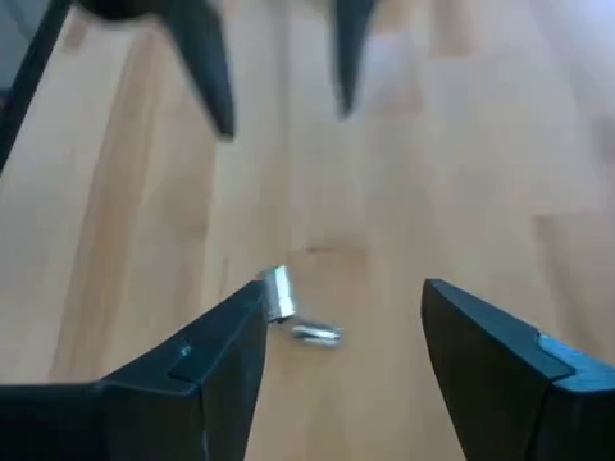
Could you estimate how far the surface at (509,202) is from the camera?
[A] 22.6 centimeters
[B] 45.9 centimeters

[A]

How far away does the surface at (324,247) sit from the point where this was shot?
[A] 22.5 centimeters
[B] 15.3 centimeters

[A]

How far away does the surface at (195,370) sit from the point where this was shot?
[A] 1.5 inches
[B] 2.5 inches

[B]

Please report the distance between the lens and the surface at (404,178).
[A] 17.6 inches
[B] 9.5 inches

[B]

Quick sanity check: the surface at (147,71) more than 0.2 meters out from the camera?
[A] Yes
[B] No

[A]

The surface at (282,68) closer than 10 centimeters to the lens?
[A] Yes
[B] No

[B]

